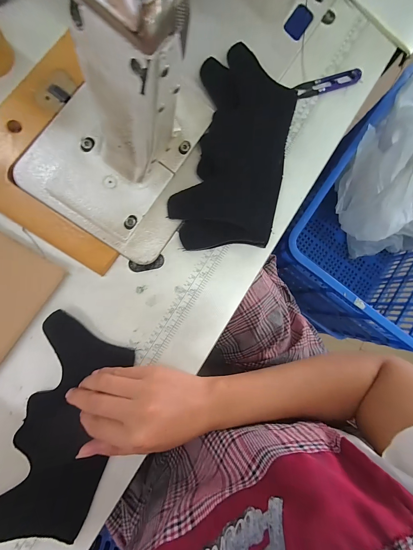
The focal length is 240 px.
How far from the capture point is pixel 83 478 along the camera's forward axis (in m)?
0.26

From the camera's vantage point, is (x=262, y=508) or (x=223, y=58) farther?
(x=223, y=58)

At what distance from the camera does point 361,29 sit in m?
0.35

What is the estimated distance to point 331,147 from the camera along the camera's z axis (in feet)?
1.07

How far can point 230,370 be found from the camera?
42.5cm

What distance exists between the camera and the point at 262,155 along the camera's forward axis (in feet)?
1.02

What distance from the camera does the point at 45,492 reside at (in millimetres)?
249

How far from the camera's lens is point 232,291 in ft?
0.97

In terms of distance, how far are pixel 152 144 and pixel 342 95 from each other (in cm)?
29.3

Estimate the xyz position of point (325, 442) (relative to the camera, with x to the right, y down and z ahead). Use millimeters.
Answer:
(107, 152, 218)

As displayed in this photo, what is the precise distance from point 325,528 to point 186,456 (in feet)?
0.59

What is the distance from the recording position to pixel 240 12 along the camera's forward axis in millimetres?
312

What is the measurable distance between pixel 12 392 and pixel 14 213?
0.628ft

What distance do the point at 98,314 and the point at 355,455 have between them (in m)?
0.27

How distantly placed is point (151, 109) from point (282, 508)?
0.984 feet

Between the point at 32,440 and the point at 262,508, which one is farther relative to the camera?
the point at 32,440

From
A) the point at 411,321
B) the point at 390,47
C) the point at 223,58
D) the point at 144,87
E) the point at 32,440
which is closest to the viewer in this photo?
the point at 144,87

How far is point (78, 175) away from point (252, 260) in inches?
8.70

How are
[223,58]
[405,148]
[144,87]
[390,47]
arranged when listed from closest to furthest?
[144,87]
[223,58]
[390,47]
[405,148]

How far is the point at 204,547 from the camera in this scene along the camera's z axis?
18.2 cm

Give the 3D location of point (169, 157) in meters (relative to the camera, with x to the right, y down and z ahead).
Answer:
(-0.044, -0.139, 0.285)

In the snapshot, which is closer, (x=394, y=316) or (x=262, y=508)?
(x=262, y=508)

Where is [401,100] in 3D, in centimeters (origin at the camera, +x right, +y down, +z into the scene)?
(43.8, -39.3, 54.2)
